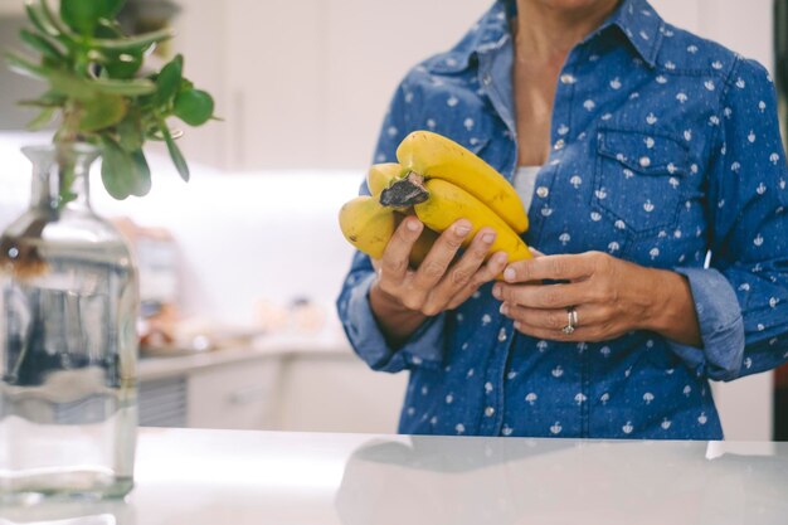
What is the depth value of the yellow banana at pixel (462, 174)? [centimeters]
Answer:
around 132.5 centimeters
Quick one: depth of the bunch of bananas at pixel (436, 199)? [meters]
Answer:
around 1.294 meters
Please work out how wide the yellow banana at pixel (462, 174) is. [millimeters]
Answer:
around 36 millimeters
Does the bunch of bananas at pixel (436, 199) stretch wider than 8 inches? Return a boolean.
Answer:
false
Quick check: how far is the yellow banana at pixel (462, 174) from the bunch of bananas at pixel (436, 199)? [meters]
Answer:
around 0.049 meters
